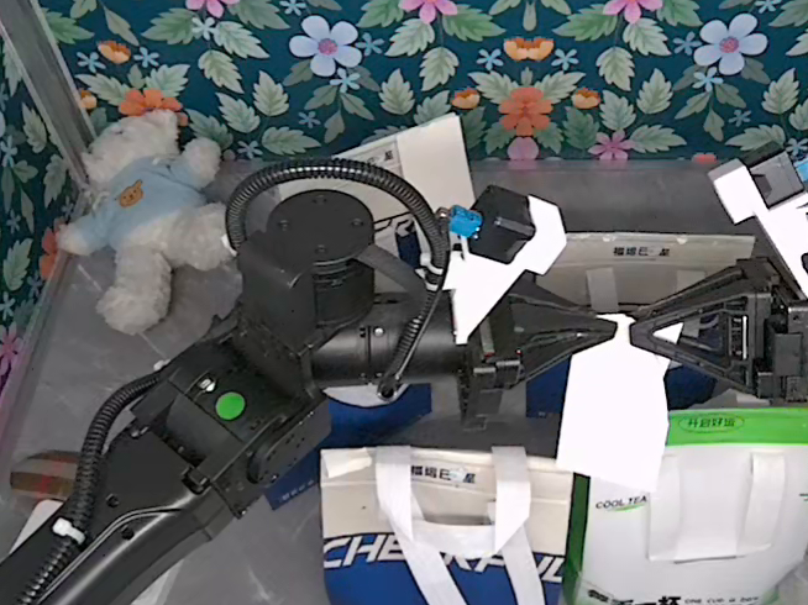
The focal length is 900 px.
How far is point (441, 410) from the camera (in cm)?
99.2
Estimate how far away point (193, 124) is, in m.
1.21
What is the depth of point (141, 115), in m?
1.16
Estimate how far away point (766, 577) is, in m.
0.80
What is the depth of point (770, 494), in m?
0.72
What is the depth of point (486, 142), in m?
1.24
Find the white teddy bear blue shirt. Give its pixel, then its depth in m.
(146, 204), 1.064 m
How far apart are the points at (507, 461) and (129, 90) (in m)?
0.77
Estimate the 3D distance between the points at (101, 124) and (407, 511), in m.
0.82
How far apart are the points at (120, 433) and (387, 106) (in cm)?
77.9
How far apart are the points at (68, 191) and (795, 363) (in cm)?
102.6
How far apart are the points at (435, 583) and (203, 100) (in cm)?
73.6
